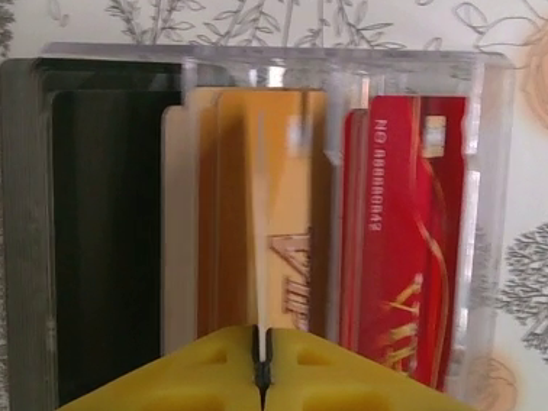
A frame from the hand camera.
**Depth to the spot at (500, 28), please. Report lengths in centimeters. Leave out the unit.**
16.8

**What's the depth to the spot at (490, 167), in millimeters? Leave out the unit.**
177

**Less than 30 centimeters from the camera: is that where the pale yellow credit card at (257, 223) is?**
yes

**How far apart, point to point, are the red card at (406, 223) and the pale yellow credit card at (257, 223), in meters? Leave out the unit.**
0.040

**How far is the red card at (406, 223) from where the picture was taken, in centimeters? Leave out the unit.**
14.7

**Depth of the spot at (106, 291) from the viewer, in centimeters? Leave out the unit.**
13.1

